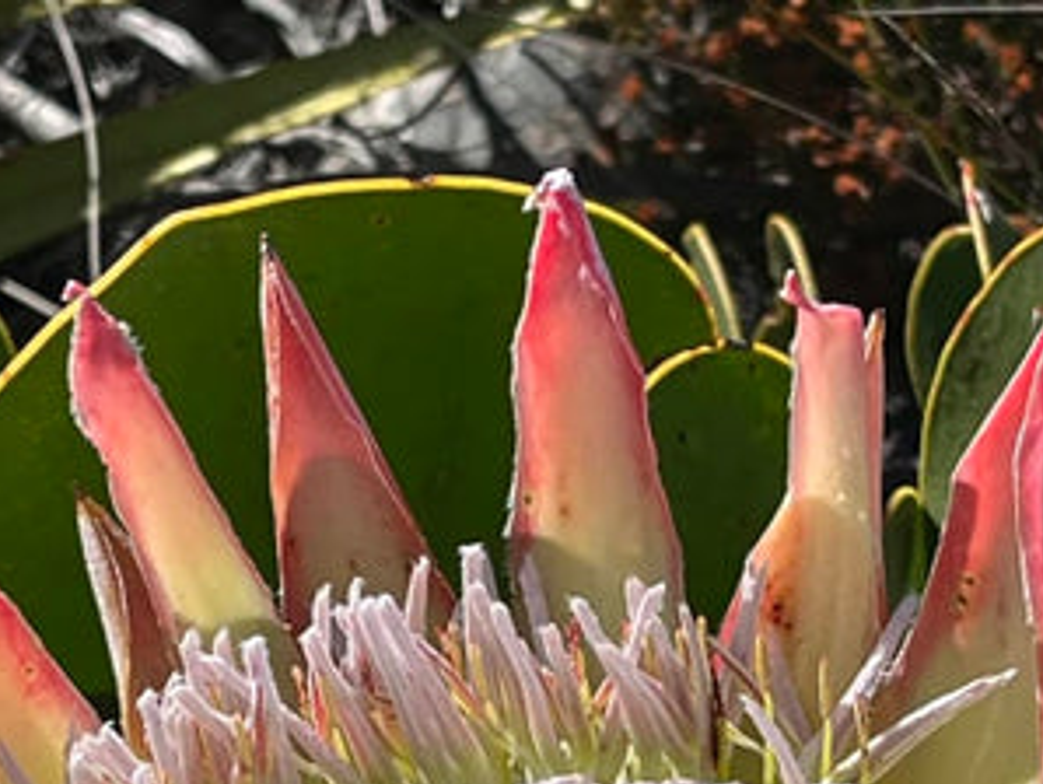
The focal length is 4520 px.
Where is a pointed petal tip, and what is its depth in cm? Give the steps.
Location: (582, 428)
Edges: (558, 173), (607, 624)
Size in the image = √((607 - 558)² + (624 - 173)²) = 454 px
Physical size ≈ 4.8 cm
Depth = focal length · physical size / size in the image = 4520 · 4.8 / 454 = 47.8 cm
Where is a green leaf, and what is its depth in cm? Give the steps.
Location: (722, 460)
Edges: (712, 621), (726, 348)
Size in the image = √((726 - 712)² + (621 - 348)²) = 273 px
Physical size ≈ 3.1 cm
Depth = focal length · physical size / size in the image = 4520 · 3.1 / 273 = 51.3 cm
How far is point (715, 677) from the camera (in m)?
0.474
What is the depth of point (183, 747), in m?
0.468
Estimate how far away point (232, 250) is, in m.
0.520
